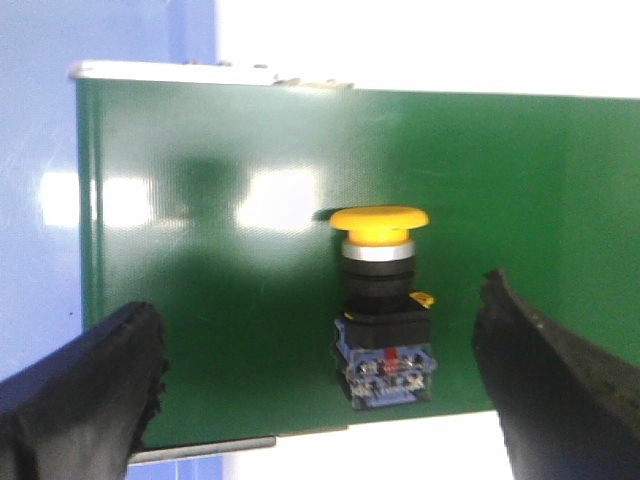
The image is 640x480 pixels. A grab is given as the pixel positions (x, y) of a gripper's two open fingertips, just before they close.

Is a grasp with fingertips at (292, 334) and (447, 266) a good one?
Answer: Yes

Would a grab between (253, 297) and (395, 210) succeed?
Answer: No

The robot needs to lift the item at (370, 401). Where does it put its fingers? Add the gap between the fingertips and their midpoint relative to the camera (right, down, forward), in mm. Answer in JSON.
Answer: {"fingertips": [[308, 305], [437, 293]], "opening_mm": 55, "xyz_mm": [22, 33, 202]}

